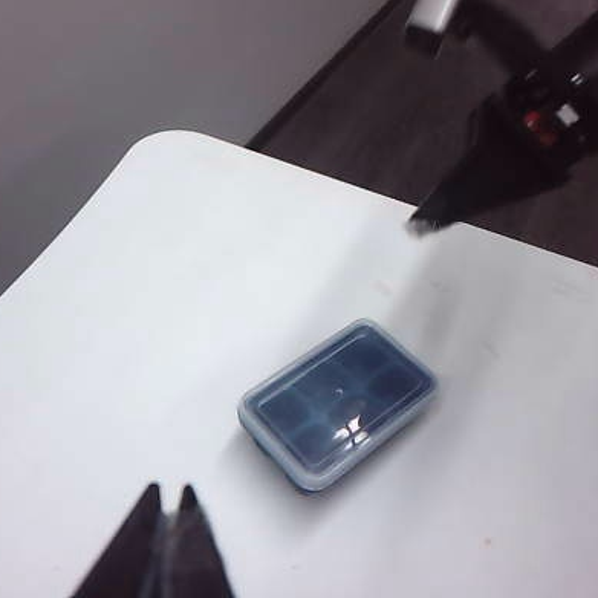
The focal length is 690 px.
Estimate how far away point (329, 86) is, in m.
2.140
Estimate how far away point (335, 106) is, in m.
2.048
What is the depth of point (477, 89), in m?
2.163
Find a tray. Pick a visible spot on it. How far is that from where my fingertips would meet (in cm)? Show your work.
Where the fingertips would meet: pixel (166, 511), depth ≈ 9.5 cm
Tray: pixel (340, 403), depth ≈ 40.8 cm
Ahead = object depth − fingertip depth = 40.8 − 9.5 = 31.3 cm
Right of the fingertips ≈ 7.1 cm
Down from the fingertips ≈ 6.2 cm
Straight-line distance = √(ahead² + right² + down²) = √(31.3² + 7.1² + 6.2²) = 32.7 cm
